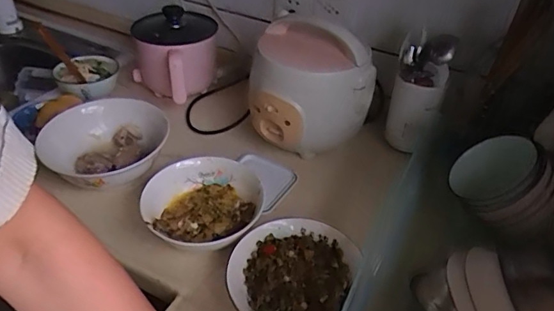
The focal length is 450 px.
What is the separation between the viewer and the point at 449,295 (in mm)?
510

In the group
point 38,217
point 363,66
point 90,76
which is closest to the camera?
point 38,217

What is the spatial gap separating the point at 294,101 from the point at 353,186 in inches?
7.30

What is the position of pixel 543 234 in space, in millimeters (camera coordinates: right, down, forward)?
(345, 102, 572)

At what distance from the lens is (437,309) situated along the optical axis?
1.681 ft

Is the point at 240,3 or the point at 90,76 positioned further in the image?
the point at 240,3

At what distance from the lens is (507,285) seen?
19.32 inches

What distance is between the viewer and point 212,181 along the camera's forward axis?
731 millimetres

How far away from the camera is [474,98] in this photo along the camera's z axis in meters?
0.722

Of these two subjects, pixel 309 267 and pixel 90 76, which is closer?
pixel 309 267

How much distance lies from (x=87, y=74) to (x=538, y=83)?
0.811 m

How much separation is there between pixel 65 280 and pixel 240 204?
0.362 m

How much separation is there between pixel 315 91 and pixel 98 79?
463mm

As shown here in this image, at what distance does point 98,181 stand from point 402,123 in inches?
21.39

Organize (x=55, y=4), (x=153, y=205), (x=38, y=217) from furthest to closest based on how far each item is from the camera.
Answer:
1. (x=55, y=4)
2. (x=153, y=205)
3. (x=38, y=217)

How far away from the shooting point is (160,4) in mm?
1215

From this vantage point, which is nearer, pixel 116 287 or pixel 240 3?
pixel 116 287

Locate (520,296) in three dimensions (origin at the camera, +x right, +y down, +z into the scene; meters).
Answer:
(0.261, 0.152, 0.477)

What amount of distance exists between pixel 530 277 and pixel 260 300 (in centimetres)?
30.9

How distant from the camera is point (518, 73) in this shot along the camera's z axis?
632 millimetres

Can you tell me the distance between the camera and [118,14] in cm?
134.1

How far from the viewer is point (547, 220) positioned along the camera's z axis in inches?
22.01

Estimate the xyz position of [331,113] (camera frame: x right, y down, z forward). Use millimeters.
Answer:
(91, -71, 750)
